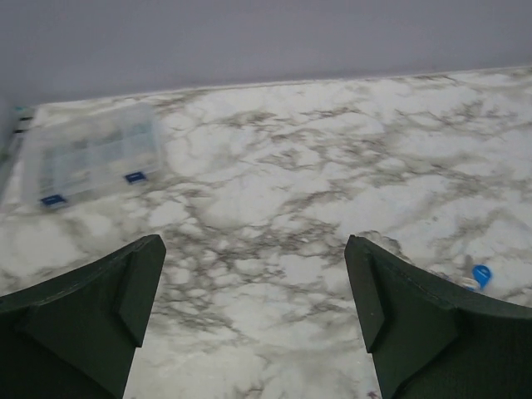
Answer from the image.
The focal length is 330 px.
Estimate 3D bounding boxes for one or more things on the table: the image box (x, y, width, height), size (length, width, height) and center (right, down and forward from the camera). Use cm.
small blue plastic object: [41, 195, 26, 12]; [2.7, 0.8, 4.0]; [-30.0, 0.8, 47.2] cm
clear plastic organizer box: [22, 104, 140, 104]; [20.1, 14.4, 4.5]; [-26.0, -6.4, 50.7] cm

